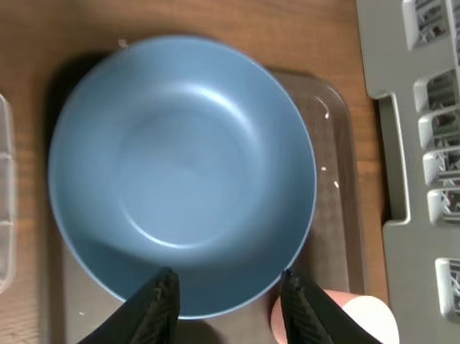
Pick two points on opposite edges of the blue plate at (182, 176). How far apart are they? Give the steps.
Real size ≈ 20.0 cm
Edge pixels: (54, 135), (311, 215)
Size in pixels = sqrt((311 - 54)^2 + (215 - 135)^2) = 269 px
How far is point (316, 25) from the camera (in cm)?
36.5
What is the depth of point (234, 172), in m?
0.295
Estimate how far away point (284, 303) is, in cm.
8.9
